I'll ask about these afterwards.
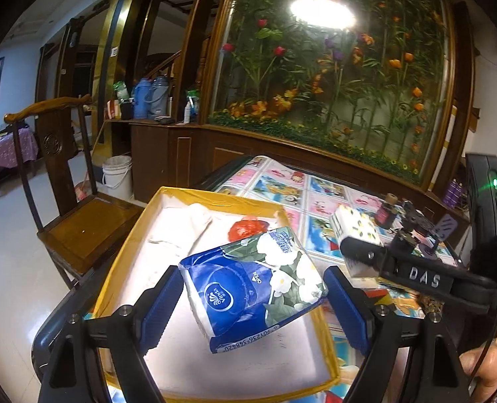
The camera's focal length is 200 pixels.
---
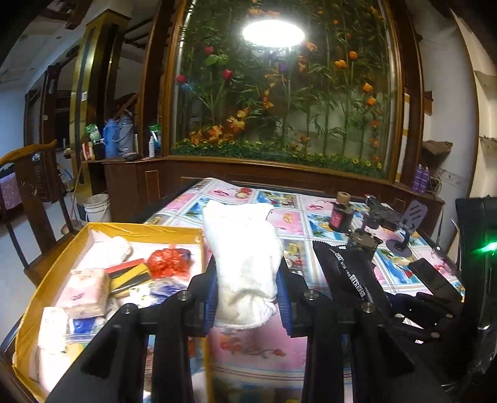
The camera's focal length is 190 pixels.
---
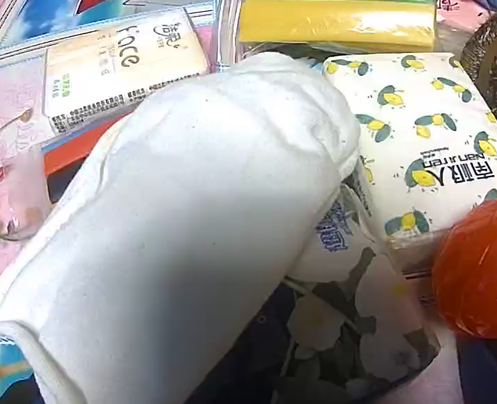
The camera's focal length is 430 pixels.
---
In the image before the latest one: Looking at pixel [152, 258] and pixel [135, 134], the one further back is pixel [135, 134].
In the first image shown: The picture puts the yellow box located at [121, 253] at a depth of 7.9 in.
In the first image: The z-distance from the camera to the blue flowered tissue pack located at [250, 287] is 3.9 in.
